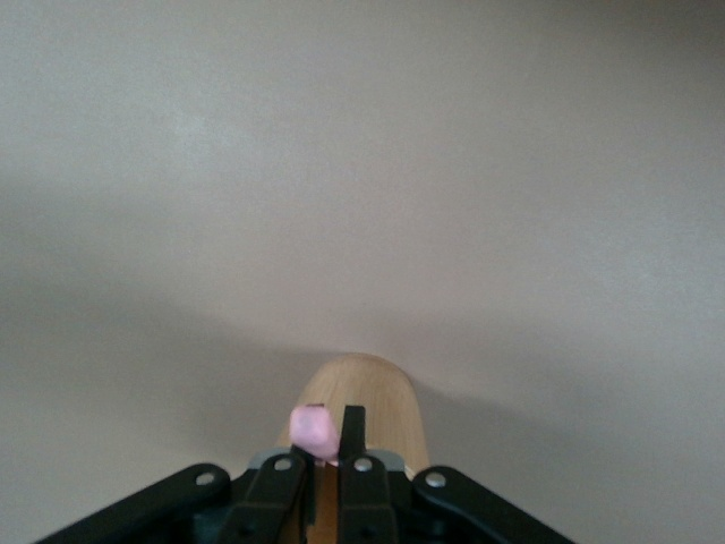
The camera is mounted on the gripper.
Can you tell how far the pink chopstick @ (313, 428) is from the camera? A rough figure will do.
0.14 m.
